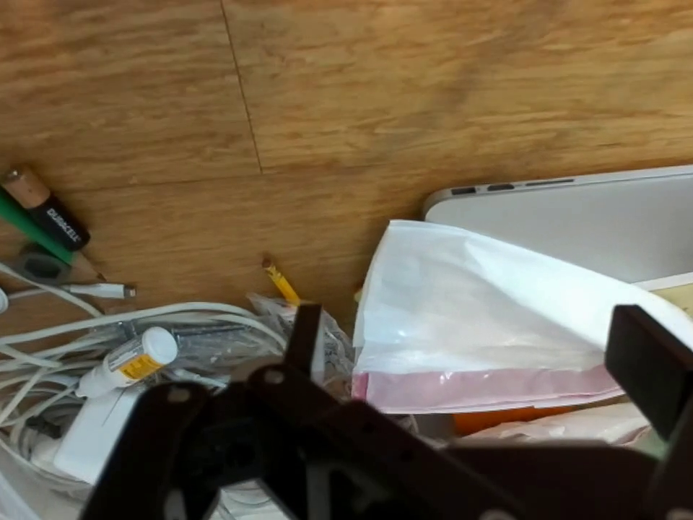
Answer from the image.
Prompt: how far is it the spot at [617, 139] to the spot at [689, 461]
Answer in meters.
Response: Straight line: 0.225 metres.

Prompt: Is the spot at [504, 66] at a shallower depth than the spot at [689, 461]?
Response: No.

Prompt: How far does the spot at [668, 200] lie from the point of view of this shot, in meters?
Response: The depth is 0.283 metres.

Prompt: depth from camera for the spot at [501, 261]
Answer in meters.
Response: 0.295 metres from the camera.

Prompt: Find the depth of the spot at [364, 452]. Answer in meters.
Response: Approximately 0.085 metres.

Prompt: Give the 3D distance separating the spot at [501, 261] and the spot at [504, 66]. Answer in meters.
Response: Approximately 0.108 metres.

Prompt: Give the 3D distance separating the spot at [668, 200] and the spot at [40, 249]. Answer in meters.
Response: Roughly 0.340 metres in a straight line.

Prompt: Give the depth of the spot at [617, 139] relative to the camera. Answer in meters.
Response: Approximately 0.266 metres.

